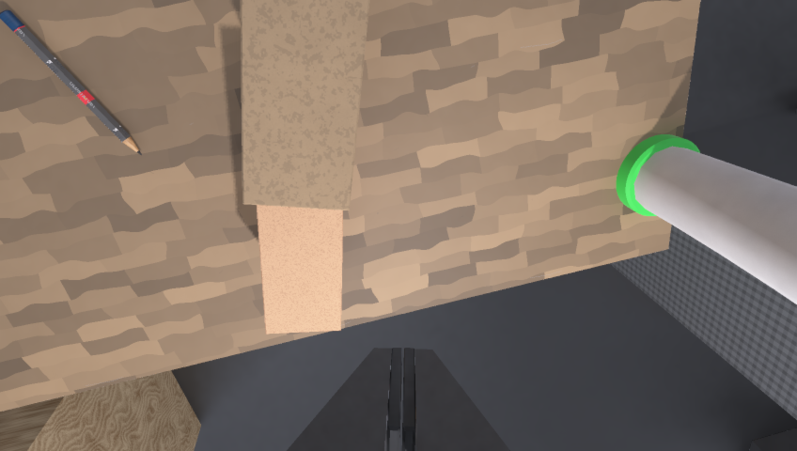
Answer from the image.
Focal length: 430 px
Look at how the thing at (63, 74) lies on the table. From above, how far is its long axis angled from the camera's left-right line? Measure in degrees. About 58°.
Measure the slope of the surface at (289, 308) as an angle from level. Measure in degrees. About 0°.
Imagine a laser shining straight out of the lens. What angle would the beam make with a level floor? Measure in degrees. About 63°.
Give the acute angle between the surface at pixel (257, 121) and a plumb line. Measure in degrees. About 90°.
